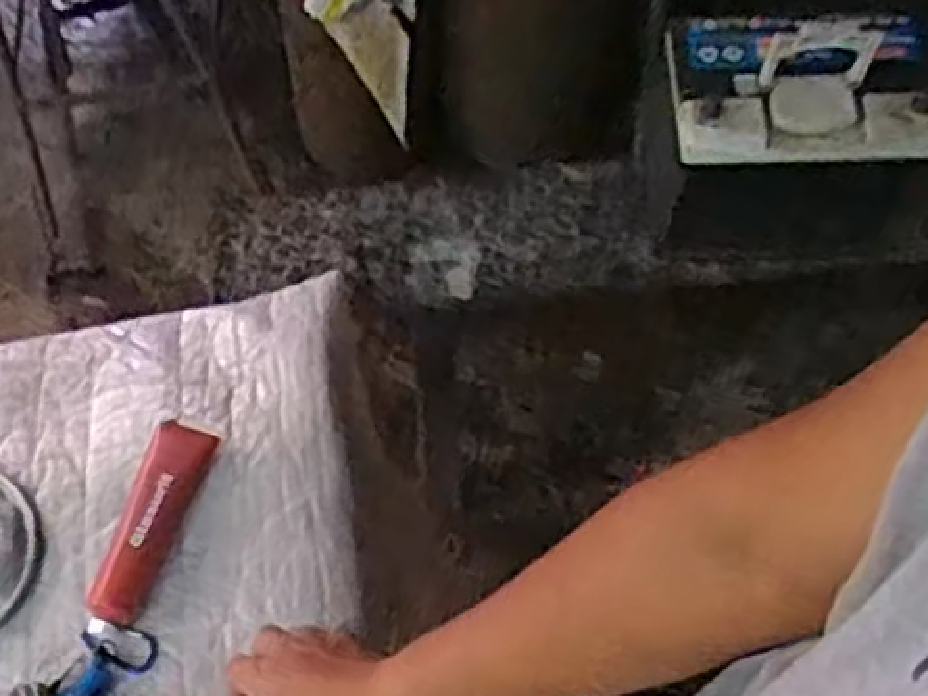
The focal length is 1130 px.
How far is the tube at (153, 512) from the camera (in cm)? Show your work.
Edges: (192, 426), (110, 626)
Physical size ≈ 15.6 cm
Size in the image = √((192 − 110)² + (626 − 426)²) = 216 px
Distance from the camera = focal length × physical size / size in the image = 1130 × 15.6 / 216 = 81.6 cm
